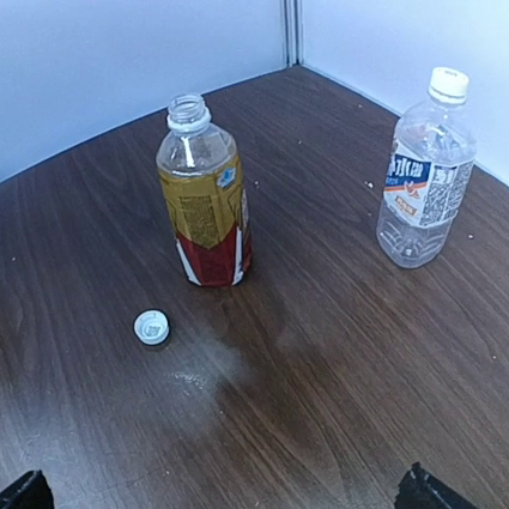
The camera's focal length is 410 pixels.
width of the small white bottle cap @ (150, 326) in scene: 3 cm
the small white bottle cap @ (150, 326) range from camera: 37 cm
